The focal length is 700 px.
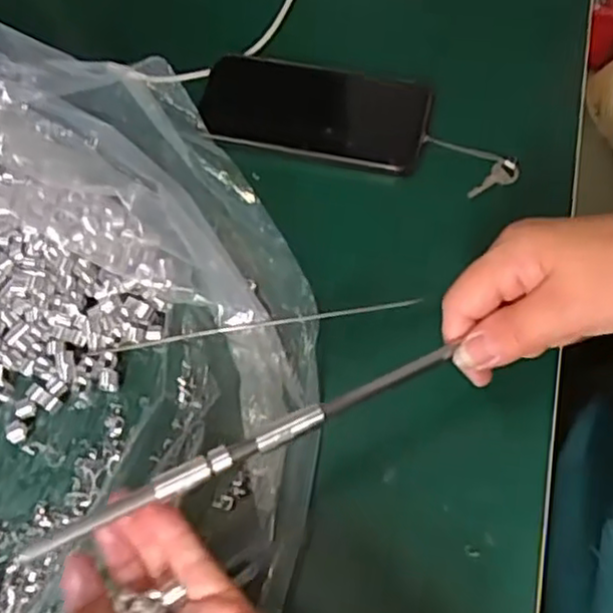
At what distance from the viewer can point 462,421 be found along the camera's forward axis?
0.40m

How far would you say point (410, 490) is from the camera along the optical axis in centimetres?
38.6

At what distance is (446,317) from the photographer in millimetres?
351

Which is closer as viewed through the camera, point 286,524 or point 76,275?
point 286,524

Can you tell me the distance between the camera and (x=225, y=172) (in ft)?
1.43

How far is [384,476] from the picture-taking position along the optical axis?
0.39m

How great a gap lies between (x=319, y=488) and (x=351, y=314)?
0.10 metres

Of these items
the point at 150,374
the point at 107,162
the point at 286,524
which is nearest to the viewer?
the point at 286,524

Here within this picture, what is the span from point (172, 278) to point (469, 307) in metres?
0.18

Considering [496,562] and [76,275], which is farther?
[76,275]

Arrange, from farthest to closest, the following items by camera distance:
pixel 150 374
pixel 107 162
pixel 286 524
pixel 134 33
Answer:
1. pixel 134 33
2. pixel 107 162
3. pixel 150 374
4. pixel 286 524

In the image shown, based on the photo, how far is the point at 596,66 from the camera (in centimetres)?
134.0

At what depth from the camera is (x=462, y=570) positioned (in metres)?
0.36

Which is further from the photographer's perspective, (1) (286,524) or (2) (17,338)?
(2) (17,338)

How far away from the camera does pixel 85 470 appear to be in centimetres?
39.9

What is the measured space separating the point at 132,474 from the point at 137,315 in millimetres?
94

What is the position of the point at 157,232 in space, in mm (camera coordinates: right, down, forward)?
(-94, -47, 436)

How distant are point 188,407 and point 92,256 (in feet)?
0.38

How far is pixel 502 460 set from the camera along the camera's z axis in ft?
1.27

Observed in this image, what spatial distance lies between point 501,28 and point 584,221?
0.34m

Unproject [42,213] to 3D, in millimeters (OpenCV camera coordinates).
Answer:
(-171, -60, 448)

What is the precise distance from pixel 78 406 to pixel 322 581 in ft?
0.57

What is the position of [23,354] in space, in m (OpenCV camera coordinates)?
(-0.172, 0.029, 0.424)
